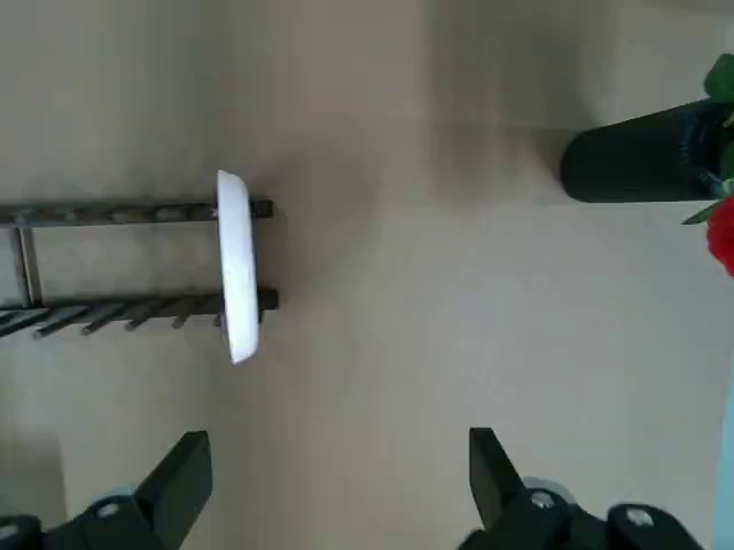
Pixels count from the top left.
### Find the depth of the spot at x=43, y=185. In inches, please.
18.7 in

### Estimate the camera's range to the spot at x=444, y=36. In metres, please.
0.529 m

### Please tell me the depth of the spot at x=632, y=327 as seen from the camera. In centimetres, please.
63.5 cm

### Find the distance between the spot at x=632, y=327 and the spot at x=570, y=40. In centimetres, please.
40.0 cm

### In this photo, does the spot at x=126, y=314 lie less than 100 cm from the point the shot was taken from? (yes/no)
yes

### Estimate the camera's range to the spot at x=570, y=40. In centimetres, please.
55.8 cm

